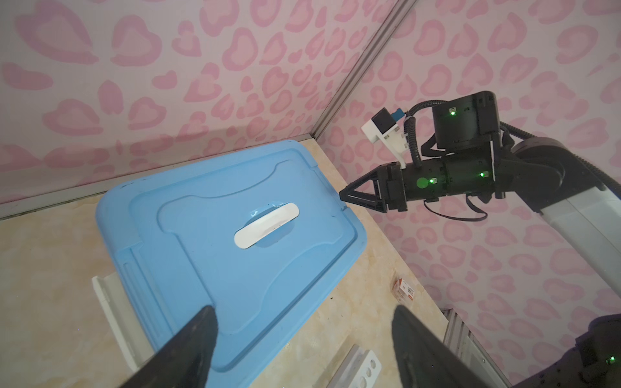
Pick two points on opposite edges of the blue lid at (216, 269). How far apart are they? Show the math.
True size ≈ 32.5 cm
Opposite edges: (134, 309), (348, 207)
Apparent size = √((348 - 134)² + (309 - 207)²) = 237 px
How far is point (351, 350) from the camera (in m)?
0.463
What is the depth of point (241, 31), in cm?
35.9
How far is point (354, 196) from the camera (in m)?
0.366
